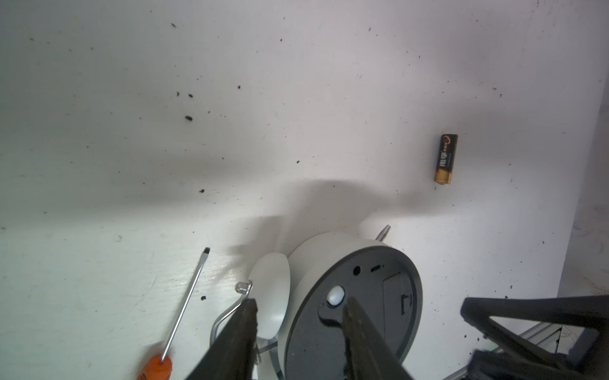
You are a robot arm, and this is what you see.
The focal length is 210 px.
How far laterally do the gripper fingers have to travel to be aligned with the battery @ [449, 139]?
(A) left 6in
(B) right 6in
Answer:
B
How far must the end effector travel sideways and vertically to aim directly at the screwdriver?
(A) left 4in, then up 3in
(B) left 4in, then down 3in
(C) right 4in, then up 3in
(D) right 4in, then down 3in
Answer:
B
Quick check: fingertips to the battery, along the approach axis, how far?
(A) 6in
(B) 2in
(C) 3in
Answer:
A
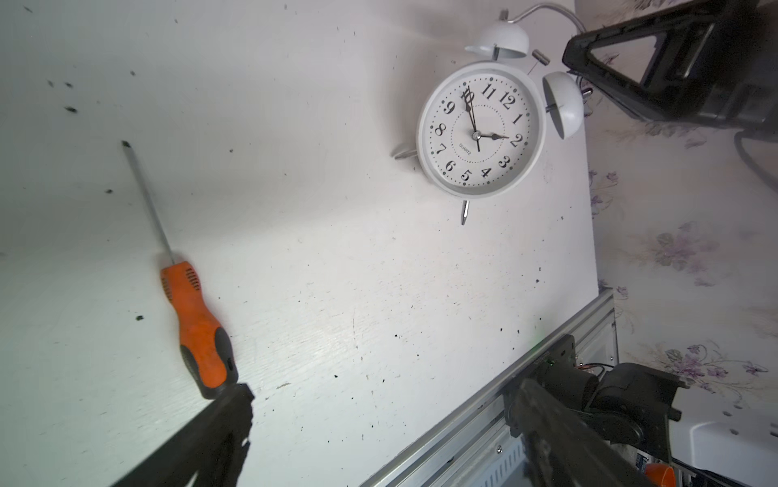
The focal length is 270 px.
How far laterally do the gripper fingers have to travel to be aligned with the orange-and-black screwdriver?
(A) left 4in
(B) right 4in
Answer:
A
Quick check: fingertips to the orange-and-black screwdriver, along the approach axis, how far?
(A) 2in
(B) 1in
(C) 5in
(D) 9in
Answer:
A
